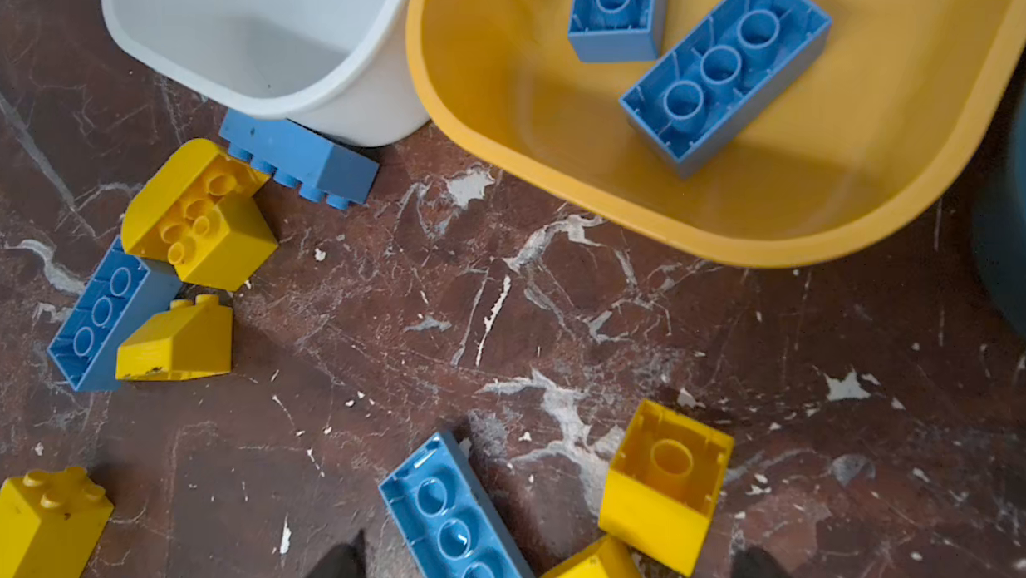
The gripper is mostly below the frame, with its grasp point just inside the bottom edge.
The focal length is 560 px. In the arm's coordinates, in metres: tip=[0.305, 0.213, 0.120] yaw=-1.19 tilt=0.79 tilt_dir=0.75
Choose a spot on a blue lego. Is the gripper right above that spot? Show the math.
Blue lego: pixel (751, 47)
Going straight down, the gripper lands at: (626, 498)
Error right in the image ≈ 0.048 m
Error up in the image ≈ 0.131 m
Image right, in the arm's axes = (cos(yaw), sin(yaw)) = (cos(-1.19), sin(-1.19)) = (0.372, -0.928)
Image up, in the arm's axes = (-sin(yaw), cos(yaw)) = (0.928, 0.372)
Move = error right × image right + error up × image up = 0.048 × (0.372, -0.928) + 0.131 × (0.928, 0.372) = (0.139, 0.004) m
New position = tip + move = (0.305, 0.213) + (0.139, 0.004) = (0.444, 0.217) m
Length of the move = √(0.139² + 0.004²) = 0.139 m
Lined up (within 0.02 m)? 0.139 ≥ 0.02, so no
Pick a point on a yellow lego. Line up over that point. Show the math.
Yellow lego: pixel (47, 519)
Going straight down, the gripper lands at: (626, 498)
Error right in the image ≈ -0.253 m
Error up in the image ≈ -0.017 m
Image right, in the arm's axes = (cos(yaw), sin(yaw)) = (cos(-1.19), sin(-1.19)) = (0.372, -0.928)
Image up, in the arm's axes = (-sin(yaw), cos(yaw)) = (0.928, 0.372)
Move = error right × image right + error up × image up = -0.253 × (0.372, -0.928) + (-0.017) × (0.928, 0.372) = (-0.110, 0.228) m
New position = tip + move = (0.305, 0.213) + (-0.110, 0.228) = (0.195, 0.441) m
Length of the move = √((-0.110)² + 0.228²) = 0.253 m
Lined up to begin with (within 0.02 m)? 0.253 ≥ 0.02, so no
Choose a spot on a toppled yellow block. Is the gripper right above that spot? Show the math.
Toppled yellow block: pixel (180, 345)
Going straight down, the gripper lands at: (626, 498)
Error right in the image ≈ -0.189 m
Error up in the image ≈ 0.051 m
Image right, in the arm's axes = (cos(yaw), sin(yaw)) = (cos(-1.19), sin(-1.19)) = (0.372, -0.928)
Image up, in the arm's axes = (-sin(yaw), cos(yaw)) = (0.928, 0.372)
Move = error right × image right + error up × image up = -0.189 × (0.372, -0.928) + 0.051 × (0.928, 0.372) = (-0.023, 0.194) m
New position = tip + move = (0.305, 0.213) + (-0.023, 0.194) = (0.282, 0.407) m
Length of the move = √((-0.023)² + 0.194²) = 0.195 m
Lined up (within 0.02 m)? 0.195 ≥ 0.02, so no
